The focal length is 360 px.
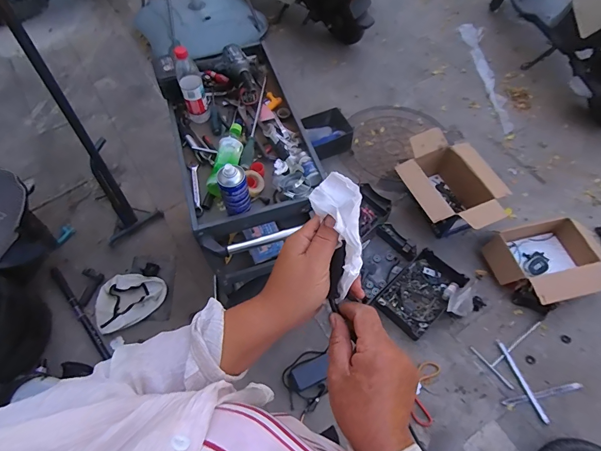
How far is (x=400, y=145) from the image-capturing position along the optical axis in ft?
6.729

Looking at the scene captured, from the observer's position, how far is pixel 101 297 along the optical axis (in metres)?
1.504

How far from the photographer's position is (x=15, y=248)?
134.4 centimetres

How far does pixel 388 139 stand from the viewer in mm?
2054

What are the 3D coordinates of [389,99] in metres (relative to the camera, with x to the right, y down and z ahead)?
(0.540, -0.773, 2.256)

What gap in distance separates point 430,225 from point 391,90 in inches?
40.35

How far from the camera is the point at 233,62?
42.38 inches

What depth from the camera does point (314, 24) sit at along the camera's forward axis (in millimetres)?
2543

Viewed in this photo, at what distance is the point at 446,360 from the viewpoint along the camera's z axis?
1419mm

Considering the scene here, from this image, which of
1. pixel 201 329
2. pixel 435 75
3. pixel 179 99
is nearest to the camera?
pixel 201 329

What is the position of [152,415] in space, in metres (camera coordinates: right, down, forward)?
(-0.110, 0.142, 0.264)

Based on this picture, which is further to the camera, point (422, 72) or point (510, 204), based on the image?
point (422, 72)

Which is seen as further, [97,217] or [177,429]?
[97,217]

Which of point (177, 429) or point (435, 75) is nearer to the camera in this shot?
point (177, 429)

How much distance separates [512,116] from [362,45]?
42.78 inches

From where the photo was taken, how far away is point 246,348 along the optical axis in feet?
1.148

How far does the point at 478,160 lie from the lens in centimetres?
169.0

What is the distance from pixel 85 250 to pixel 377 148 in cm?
156.7

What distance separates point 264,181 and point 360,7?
1.749m

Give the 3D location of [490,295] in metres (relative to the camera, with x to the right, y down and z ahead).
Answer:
(0.792, 0.291, 1.557)

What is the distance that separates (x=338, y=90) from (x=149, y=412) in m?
2.239

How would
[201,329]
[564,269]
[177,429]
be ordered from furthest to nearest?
[564,269], [201,329], [177,429]

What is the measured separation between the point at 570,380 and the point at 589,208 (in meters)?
0.861
